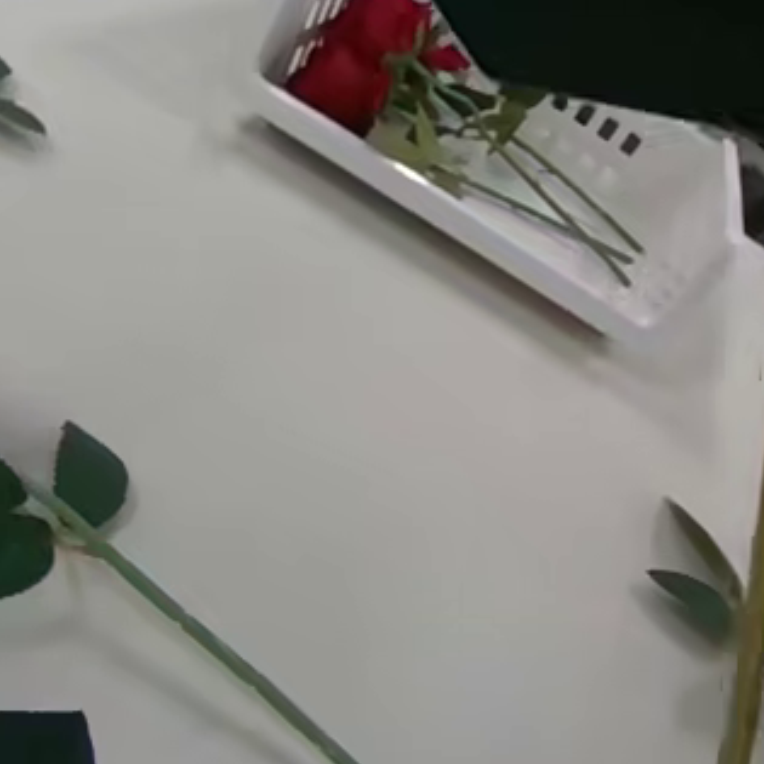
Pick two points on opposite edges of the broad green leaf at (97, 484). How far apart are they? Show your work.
Real size ~ 3.2 cm
Edge pixels: (58, 450), (122, 506)
Apparent size = sqrt((122 - 58)**2 + (506 - 450)**2) = 85 px
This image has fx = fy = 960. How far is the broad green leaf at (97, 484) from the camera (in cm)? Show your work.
Distance from the camera = focal length * real size / apparent size = 960 * 3.2 / 85 = 36.1 cm
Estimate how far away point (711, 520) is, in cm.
58.3
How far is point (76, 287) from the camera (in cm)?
45.1
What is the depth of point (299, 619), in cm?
37.3
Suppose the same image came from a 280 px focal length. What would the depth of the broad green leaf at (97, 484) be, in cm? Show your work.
Distance from the camera = focal length * real size / apparent size = 280 * 3.2 / 85 = 10.5 cm
